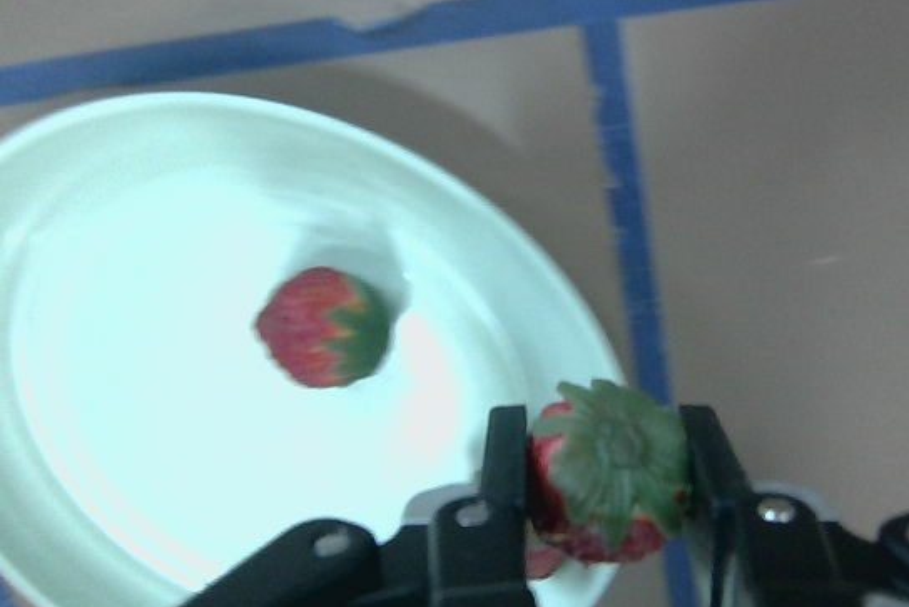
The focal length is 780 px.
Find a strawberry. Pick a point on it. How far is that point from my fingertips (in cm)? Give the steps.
Where the fingertips would meet: pixel (604, 453), depth ≈ 15.9 cm
Strawberry: pixel (325, 323), depth ≈ 19.5 cm
Forward = object depth − fingertip depth = 19.5 − 15.9 = 3.6 cm
Right of the fingertips ≈ -6.7 cm
Down from the fingertips ≈ -2.4 cm
Distance = √(forward² + right² + down²) = √(3.6² + (-6.7)² + (-2.4)²) = 8.0 cm
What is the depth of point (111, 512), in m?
0.243
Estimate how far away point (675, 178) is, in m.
0.203
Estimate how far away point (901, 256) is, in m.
0.208
